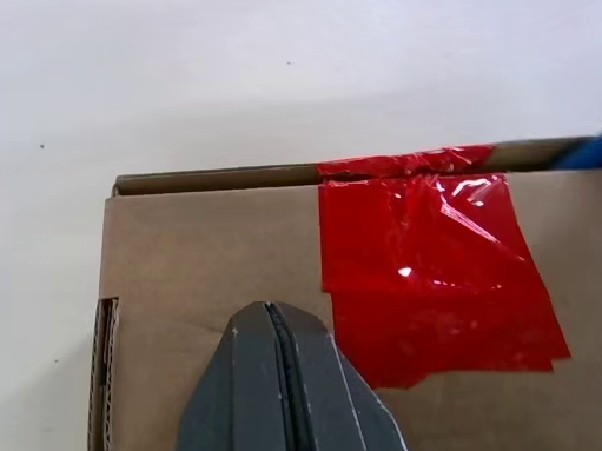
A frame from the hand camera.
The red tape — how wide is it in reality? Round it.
My estimate is 0.05 metres.

